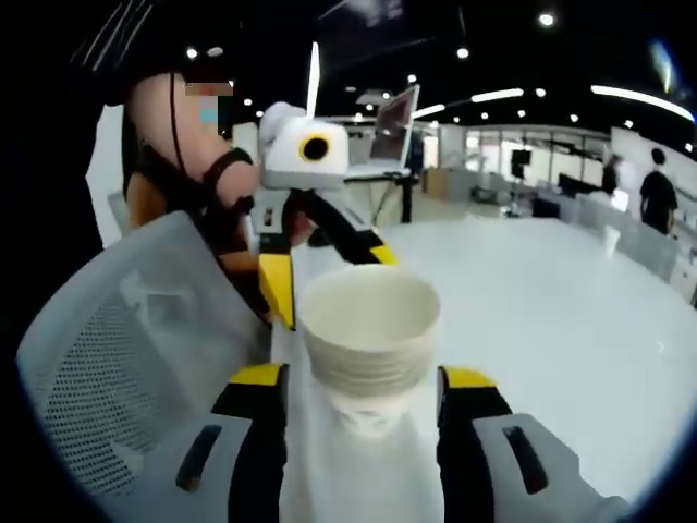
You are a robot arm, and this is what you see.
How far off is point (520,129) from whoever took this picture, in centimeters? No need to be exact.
It's roughly 376cm from the lens.

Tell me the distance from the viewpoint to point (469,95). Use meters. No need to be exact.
Somewhere near 3.43m.

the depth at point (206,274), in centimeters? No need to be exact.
Maybe 23cm.

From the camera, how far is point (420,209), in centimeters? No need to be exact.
The depth is 412cm.

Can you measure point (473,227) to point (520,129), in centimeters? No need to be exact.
~556cm

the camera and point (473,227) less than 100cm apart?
Yes

